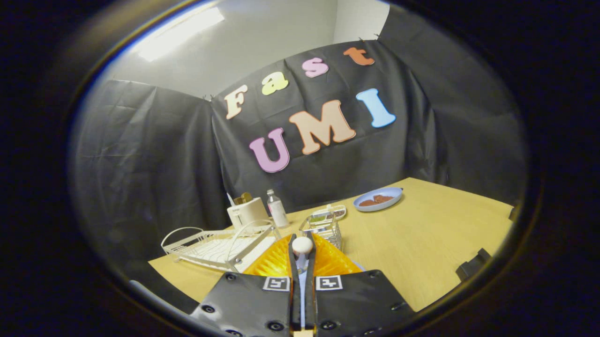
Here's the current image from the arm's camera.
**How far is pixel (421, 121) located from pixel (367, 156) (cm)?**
roughly 43.7 centimetres

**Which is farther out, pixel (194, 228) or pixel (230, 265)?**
pixel (194, 228)

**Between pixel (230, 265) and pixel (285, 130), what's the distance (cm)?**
roughly 95.0 centimetres

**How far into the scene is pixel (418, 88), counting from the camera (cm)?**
roughly 61.5 centimetres

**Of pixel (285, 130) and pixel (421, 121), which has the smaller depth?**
pixel (421, 121)

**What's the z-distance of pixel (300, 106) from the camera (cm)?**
roughly 94.6 centimetres

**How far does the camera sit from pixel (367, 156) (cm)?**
roughly 84.3 centimetres

